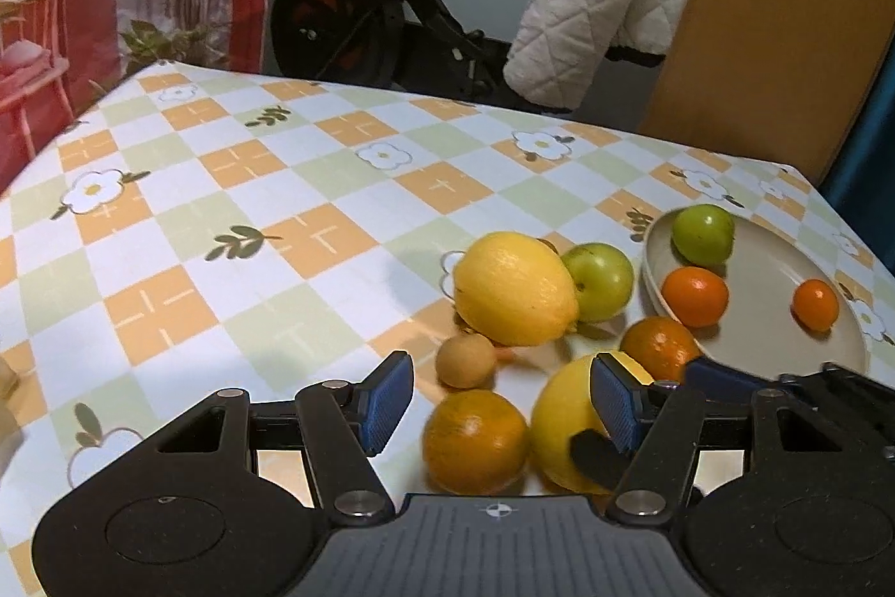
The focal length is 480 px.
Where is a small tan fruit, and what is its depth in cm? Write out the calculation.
Pixel: (467, 361)
Edge pixels: (435, 361), (496, 361)
Size in the image = 496 − 435 = 61 px
Real size ≈ 2.8 cm
Distance = focal length × real size ÷ size in the image = 480 × 2.8 ÷ 61 = 22.0 cm
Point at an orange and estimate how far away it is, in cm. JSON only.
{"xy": [476, 441], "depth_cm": 16.3}
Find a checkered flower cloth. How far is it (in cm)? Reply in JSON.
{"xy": [256, 214], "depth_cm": 28.2}
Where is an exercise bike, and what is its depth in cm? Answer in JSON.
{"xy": [365, 3], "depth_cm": 104.8}
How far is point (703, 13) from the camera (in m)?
0.58
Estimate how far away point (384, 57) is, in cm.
113.7
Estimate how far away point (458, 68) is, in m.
1.05
